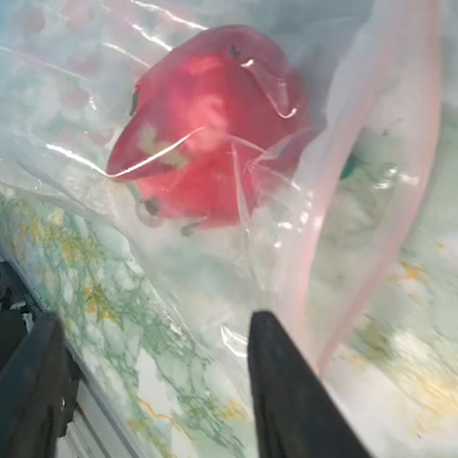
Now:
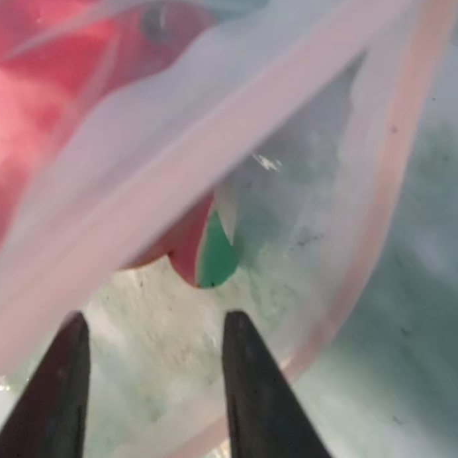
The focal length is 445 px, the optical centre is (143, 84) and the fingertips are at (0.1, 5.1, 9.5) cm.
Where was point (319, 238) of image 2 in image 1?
[396, 124]
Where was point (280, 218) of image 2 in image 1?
[372, 127]
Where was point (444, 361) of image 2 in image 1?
out of view
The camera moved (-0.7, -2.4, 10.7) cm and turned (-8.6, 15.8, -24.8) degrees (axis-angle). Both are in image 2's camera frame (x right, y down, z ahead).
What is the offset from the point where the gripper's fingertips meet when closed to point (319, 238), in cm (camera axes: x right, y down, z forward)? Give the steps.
Match in image 1: (396, 124)
Lens distortion: small
With the camera's turn undone = (396, 124) rotated by (8.6, -15.8, 24.8) degrees = (232, 124)
Shift in y = 124 − 238 = -114 px
Pixels from centre = 124 − 84 = 40 px
Depth = (focal length × move down − pixels from centre × move ahead) / shift = (445 × (-2.4) − 40 × 10.7) / (-114) = (-1068 − 428) / (-114) = -1496 / (-114) = 13.1 cm
Right of the camera ≈ 5.2 cm
Down from the camera ≈ 4.3 cm
From the fingertips = (right, down, depth) − fingertips = (5.2, 4.3, 13.1) − (0.1, 5.1, 9.5) = (5.1, -0.8, 3.6) cm
Between the fingers? no
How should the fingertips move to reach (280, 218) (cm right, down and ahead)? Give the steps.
Match in image 1: (372, 127)
Lens distortion: small
With the camera's turn undone = (372, 127) rotated by (8.6, -15.8, 24.8) degrees = (213, 119)
Shift in y = 119 − 218 = -99 px
Pixels from centre = 119 − 84 = 35 px
Depth = (focal length × move down − pixels from centre × move ahead) / shift = (445 × (-2.4) − 35 × 10.7) / (-99) = (-1068 − 374.5) / (-99) = -1442.5 / (-99) = 14.6 cm
Right of the camera ≈ 4.4 cm
Down from the camera ≈ 4.1 cm
From the fingertips = (right, down, depth) − fingertips = (4.4, 4.1, 14.6) − (0.1, 5.1, 9.5) = (4.3, -1.0, 5.1) cm
Between the fingers? no
